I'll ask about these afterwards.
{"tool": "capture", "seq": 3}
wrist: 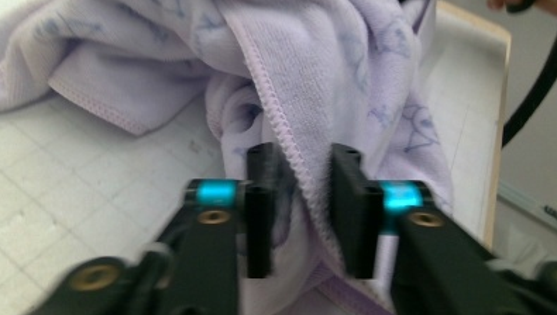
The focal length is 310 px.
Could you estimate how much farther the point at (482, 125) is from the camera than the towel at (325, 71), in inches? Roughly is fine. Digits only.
6
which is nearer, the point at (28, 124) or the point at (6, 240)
point at (6, 240)
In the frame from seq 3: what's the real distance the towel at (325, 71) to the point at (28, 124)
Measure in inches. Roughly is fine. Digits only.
6
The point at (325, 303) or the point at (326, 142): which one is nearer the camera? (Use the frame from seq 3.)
point at (326, 142)
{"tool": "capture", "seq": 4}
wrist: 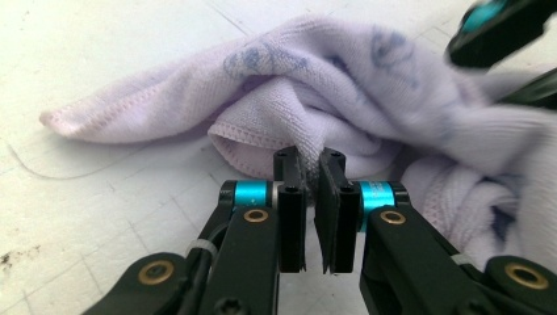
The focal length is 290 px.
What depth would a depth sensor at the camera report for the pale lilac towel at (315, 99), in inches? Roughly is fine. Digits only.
4
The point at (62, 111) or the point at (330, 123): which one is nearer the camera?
point at (330, 123)
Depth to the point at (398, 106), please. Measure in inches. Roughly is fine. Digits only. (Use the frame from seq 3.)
6
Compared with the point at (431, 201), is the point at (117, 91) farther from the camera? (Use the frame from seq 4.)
yes
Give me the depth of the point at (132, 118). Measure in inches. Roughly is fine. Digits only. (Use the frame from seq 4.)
5
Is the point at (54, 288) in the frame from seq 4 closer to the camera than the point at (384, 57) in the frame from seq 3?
yes
